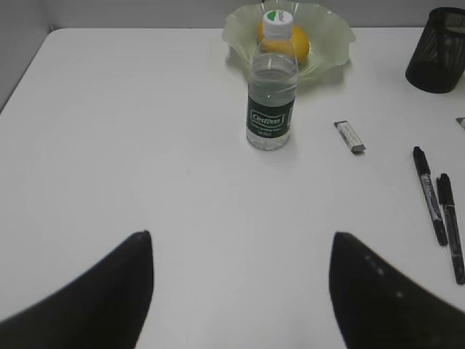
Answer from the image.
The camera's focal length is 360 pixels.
* **the eraser seen at <349, 136> camera depth (cm):** 48.5
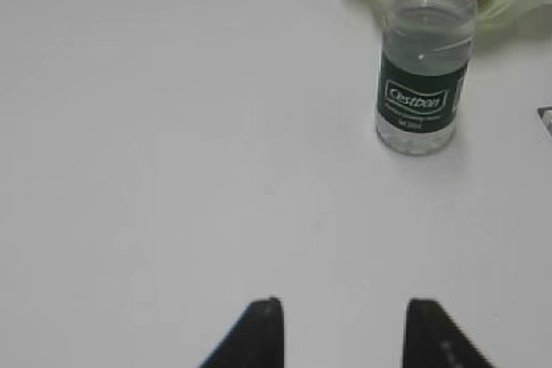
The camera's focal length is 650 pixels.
* **the bottle seen at <431, 8> camera depth (cm):** 39.1
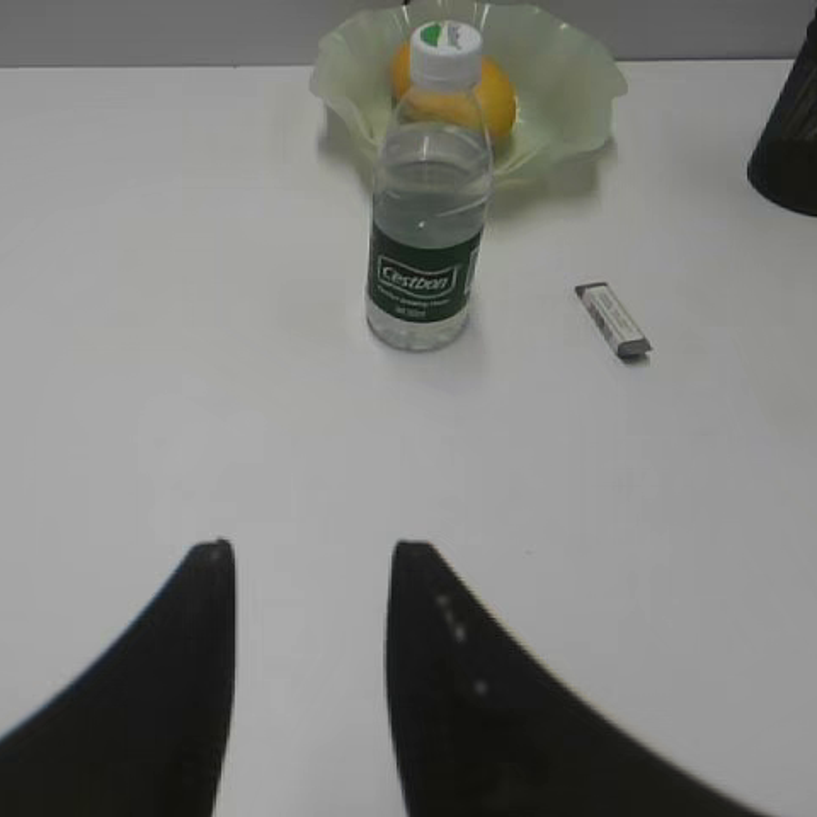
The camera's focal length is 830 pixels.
* **the bottle seen at <433, 177> camera depth (cm):** 39.4
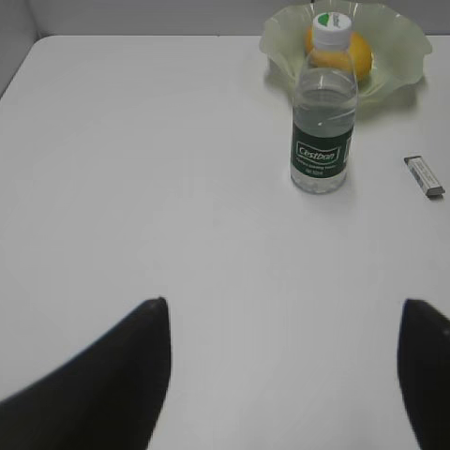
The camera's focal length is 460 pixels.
* **the bottle seen at <325, 96> camera depth (cm):** 39.7
